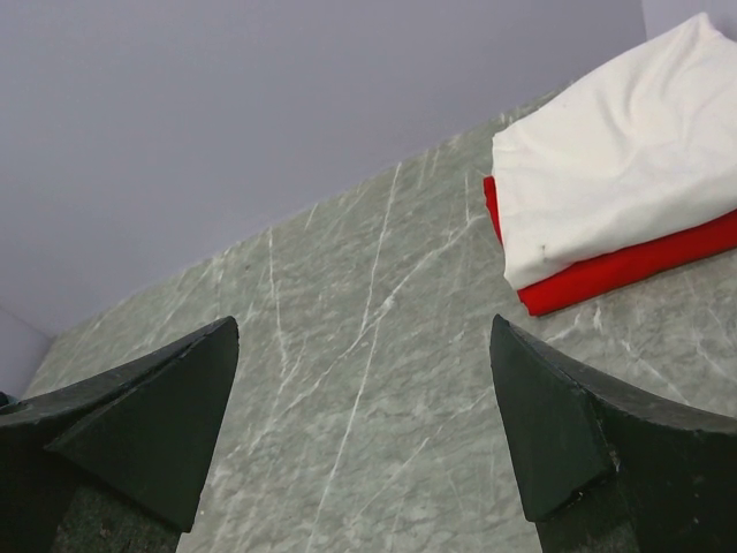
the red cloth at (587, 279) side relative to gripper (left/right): Right
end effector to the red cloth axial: 161 mm
